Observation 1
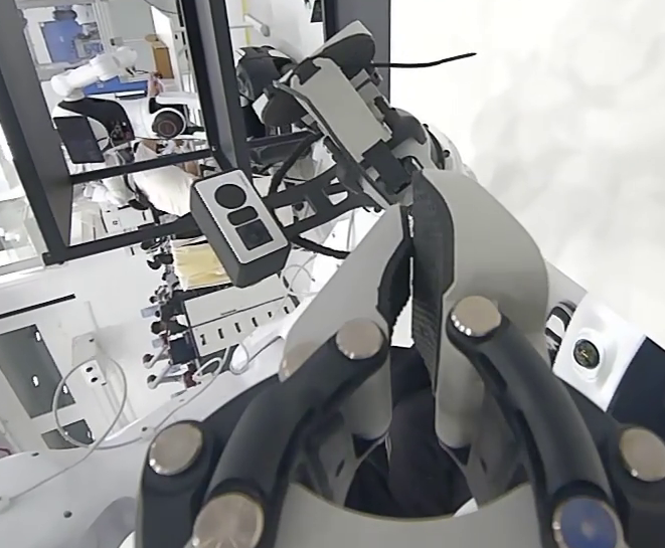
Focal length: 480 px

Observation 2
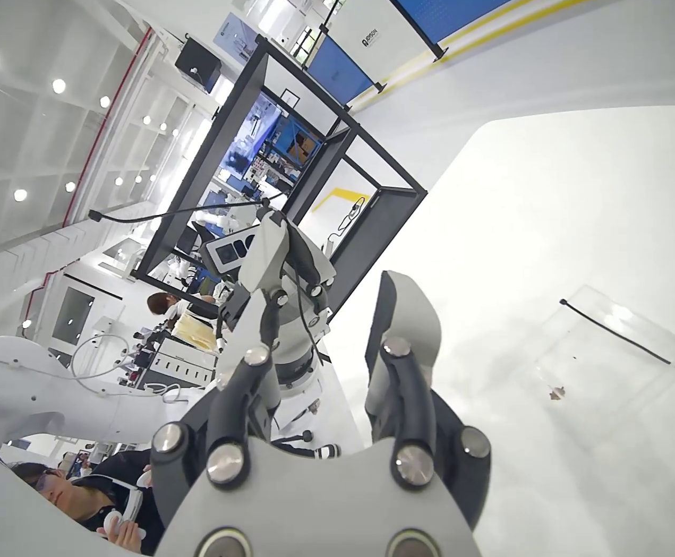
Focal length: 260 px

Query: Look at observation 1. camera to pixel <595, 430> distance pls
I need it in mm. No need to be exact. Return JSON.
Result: {"answer_mm": 73}
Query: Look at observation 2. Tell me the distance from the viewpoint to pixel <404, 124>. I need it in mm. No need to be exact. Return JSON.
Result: {"answer_mm": 2501}
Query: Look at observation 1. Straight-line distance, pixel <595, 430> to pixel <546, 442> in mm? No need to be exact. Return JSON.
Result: {"answer_mm": 13}
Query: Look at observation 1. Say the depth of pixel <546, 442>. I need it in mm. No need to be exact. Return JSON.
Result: {"answer_mm": 66}
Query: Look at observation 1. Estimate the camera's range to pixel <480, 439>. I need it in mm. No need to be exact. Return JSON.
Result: {"answer_mm": 88}
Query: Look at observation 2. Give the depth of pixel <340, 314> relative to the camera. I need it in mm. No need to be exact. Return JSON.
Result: {"answer_mm": 600}
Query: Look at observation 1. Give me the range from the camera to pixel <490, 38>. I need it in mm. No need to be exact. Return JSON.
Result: {"answer_mm": 399}
